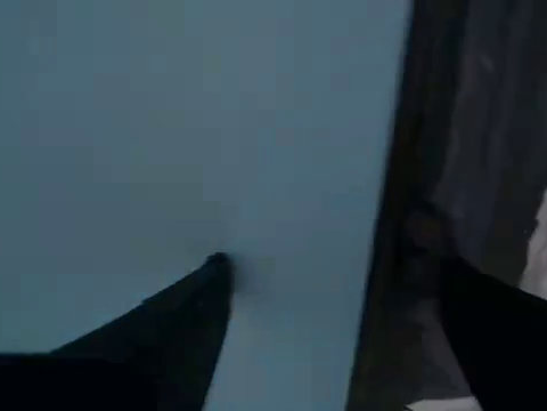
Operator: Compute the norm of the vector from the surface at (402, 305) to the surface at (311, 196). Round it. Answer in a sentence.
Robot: I'd say 4 centimetres.
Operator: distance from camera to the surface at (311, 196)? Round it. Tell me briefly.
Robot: Approximately 10 centimetres.
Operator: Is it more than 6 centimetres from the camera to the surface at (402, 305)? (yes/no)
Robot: Yes.
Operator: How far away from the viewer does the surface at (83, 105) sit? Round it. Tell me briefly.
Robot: Somewhere near 10 centimetres.
